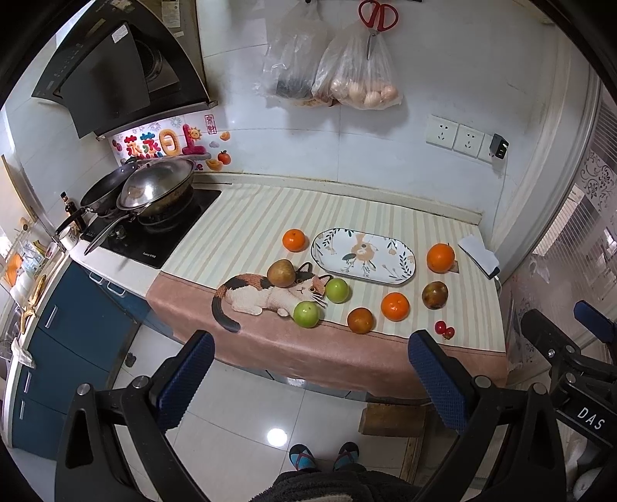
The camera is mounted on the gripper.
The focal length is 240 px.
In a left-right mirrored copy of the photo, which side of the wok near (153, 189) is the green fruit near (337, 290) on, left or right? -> left
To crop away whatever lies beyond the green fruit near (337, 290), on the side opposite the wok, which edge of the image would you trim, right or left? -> right
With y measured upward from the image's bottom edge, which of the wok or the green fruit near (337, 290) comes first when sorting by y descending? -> the wok
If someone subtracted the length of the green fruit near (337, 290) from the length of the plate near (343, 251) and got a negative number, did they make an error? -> yes
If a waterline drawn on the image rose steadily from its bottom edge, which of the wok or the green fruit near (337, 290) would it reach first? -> the green fruit
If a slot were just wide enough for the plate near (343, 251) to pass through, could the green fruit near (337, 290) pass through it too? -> yes
